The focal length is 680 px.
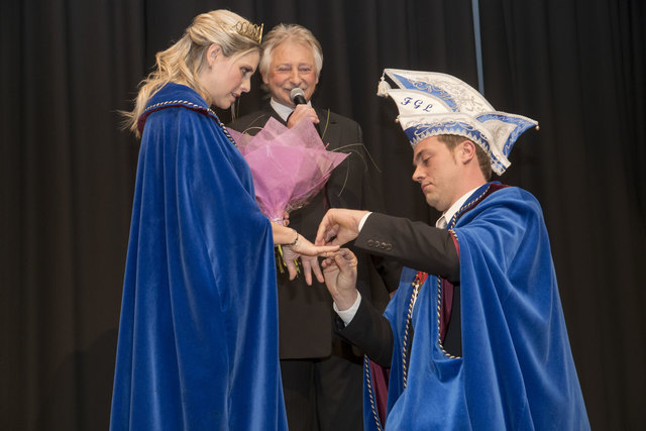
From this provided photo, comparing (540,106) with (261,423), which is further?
(540,106)

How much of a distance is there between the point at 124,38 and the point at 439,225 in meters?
1.90

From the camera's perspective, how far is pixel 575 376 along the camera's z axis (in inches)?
76.5

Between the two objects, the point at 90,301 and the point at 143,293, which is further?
the point at 90,301

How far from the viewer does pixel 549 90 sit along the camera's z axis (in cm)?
388

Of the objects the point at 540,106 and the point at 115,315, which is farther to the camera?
the point at 540,106

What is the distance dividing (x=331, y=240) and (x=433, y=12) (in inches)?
74.7

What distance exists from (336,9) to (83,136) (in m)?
1.40

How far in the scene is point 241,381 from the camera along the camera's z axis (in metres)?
1.83

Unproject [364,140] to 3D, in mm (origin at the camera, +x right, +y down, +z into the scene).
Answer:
(215, -383, 3510)

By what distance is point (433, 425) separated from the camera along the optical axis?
5.67 ft

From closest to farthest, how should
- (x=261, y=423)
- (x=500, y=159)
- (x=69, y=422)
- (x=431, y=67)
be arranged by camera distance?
(x=261, y=423)
(x=500, y=159)
(x=69, y=422)
(x=431, y=67)

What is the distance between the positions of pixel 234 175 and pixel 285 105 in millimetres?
978

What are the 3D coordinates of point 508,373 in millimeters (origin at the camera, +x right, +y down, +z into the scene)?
(475, 406, 1755)

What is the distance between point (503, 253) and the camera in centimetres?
184

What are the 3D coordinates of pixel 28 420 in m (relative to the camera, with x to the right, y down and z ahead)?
(-1.29, 0.90, 3.01)

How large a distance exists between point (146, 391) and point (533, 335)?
104cm

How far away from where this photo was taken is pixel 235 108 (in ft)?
11.0

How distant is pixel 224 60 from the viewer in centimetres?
211

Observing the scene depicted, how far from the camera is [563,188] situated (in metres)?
3.89

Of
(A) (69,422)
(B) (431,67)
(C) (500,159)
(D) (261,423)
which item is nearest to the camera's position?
(D) (261,423)

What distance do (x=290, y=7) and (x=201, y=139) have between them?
68.3 inches

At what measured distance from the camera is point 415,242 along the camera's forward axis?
71.5 inches
